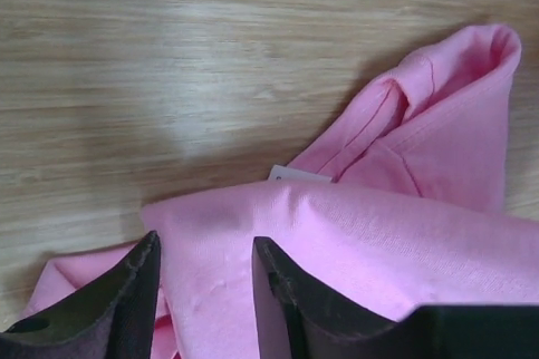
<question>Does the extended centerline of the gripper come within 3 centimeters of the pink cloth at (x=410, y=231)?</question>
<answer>no</answer>
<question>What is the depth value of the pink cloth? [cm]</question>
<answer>15.8 centimeters</answer>
